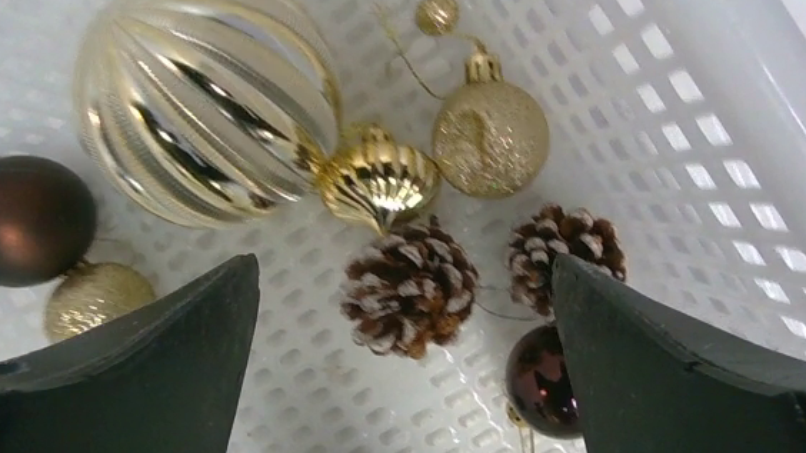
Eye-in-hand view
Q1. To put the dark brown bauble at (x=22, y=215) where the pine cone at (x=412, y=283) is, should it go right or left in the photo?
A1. right

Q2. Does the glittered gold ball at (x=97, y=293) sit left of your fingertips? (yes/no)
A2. yes

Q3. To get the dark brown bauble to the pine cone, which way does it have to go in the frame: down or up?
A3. down

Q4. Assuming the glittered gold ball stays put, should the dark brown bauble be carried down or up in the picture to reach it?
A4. down

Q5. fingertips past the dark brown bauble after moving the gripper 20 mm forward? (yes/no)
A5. no

